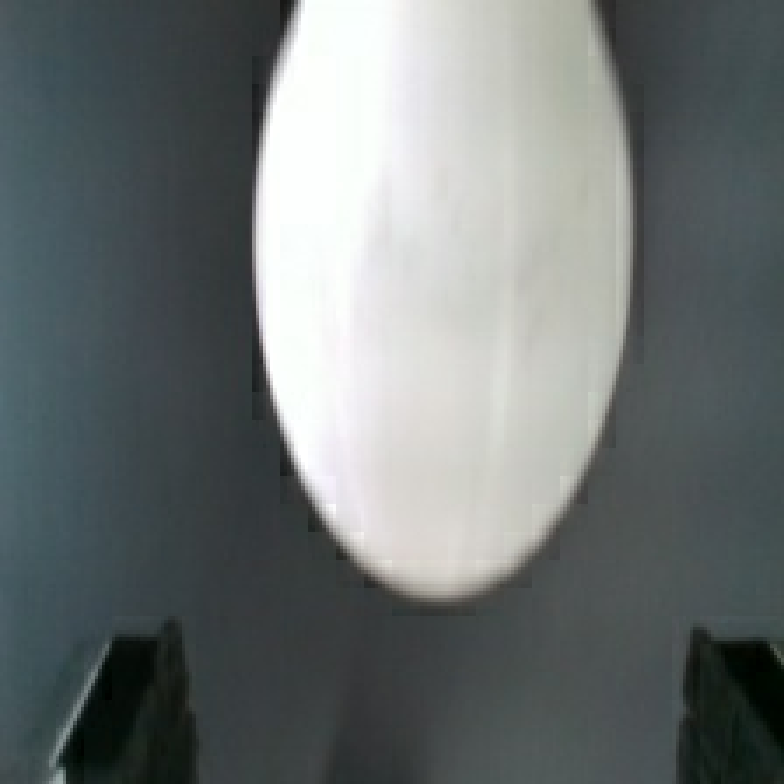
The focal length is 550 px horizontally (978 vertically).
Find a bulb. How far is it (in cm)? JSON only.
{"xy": [442, 222], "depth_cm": 7.1}
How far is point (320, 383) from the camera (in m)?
0.077
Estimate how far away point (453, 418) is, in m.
0.075
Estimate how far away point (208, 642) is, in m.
0.138
